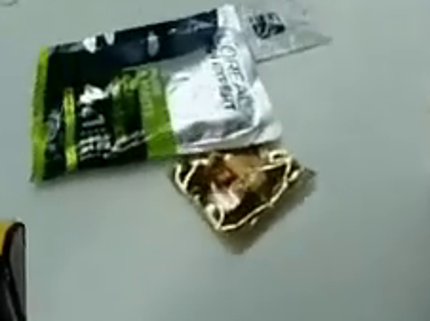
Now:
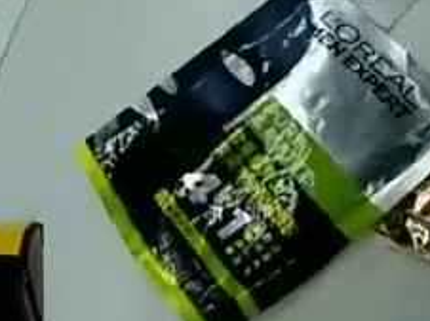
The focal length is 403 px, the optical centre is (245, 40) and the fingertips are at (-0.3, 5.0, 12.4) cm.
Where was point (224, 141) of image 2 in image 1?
[118, 76]
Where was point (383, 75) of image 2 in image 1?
[233, 81]
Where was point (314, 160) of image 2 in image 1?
[158, 108]
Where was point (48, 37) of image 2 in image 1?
out of view
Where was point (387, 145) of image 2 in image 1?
[207, 121]
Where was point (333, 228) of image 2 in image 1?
[144, 150]
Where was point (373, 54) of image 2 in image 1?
[236, 68]
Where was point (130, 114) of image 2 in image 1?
[80, 44]
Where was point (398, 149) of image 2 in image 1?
[212, 126]
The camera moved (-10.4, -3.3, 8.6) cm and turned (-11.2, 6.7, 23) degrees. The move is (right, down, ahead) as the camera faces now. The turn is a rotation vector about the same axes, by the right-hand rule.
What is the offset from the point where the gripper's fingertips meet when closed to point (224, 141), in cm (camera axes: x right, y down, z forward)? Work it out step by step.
Match in image 1: (118, 76)
Lens distortion: small
With the camera's turn undone = (118, 76) rotated by (11.2, -6.7, -23) degrees = (76, 57)
Shift in x = 76 - 224 = -148 px
Pixels from centre = 76 - 245 = -169 px
Depth = (focal length * move right - pixels from centre * move ahead) / shift = (403 * (-10.4) - (-169) * 8.6) / (-148) = (-4191.2 - (-1453.4)) / (-148) = -2737.8 / (-148) = 18.5 cm
Right of the camera = (x - centre x) * depth / focal length = (224 - 245) * 18.5 / 403 = -1.0 cm
Down from the camera = (y - centre y) * depth / focal length = (141 - 40) * 18.5 / 403 = 4.6 cm
Offset = (right, down, depth) - fingertips = (-1.0, 4.6, 18.5) - (-0.3, 5.0, 12.4) = (-0.7, -0.4, 6.1) cm
Between the fingers? no
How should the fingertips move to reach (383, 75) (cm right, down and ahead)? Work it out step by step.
Match in image 1: (233, 81)
Lens distortion: small
With the camera's turn undone = (233, 81) rotated by (11.2, -6.7, -23) degrees = (188, 15)
Shift in x = 188 - 383 = -195 px
Pixels from centre = 188 - 245 = -57 px
Depth = (focal length * move right - pixels from centre * move ahead) / shift = (403 * (-10.4) - (-57) * 8.6) / (-195) = (-4191.2 - (-490.2)) / (-195) = -3701 / (-195) = 19.0 cm
Right of the camera ~ 6.8 cm
Down from the camera ~ 1.7 cm
Offset = (right, down, depth) - fingertips = (6.8, 1.7, 19.0) - (-0.3, 5.0, 12.4) = (7.1, -3.3, 6.6) cm
Between the fingers? no
